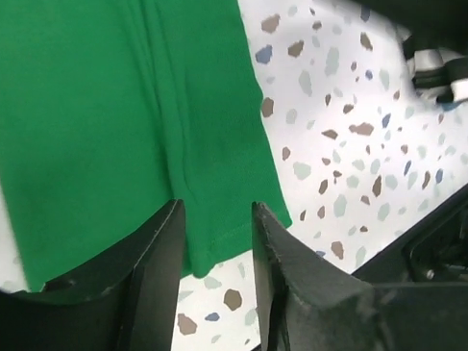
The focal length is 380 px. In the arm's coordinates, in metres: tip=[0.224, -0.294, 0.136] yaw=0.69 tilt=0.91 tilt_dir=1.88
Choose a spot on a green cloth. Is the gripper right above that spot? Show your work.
Green cloth: at (100, 20)
Where the gripper would land: (147, 179)
Offset right in the image: about -0.031 m
Offset up in the image: about 0.102 m
Image right, in the arm's axes = (cos(yaw), sin(yaw)) = (cos(0.69), sin(0.69)) = (0.771, 0.637)
Image up, in the arm's axes = (-sin(yaw), cos(yaw)) = (-0.637, 0.771)
Move = offset right * image right + offset up * image up = -0.031 * (0.771, 0.637) + 0.102 * (-0.637, 0.771) = (-0.089, 0.059) m
New position = tip + move = (0.224, -0.294) + (-0.089, 0.059) = (0.135, -0.235) m
Distance to move = sqrt((-0.089)^2 + 0.059^2) = 0.107 m
Lined up (within 0.02 m)? 0.107 >= 0.02, so no
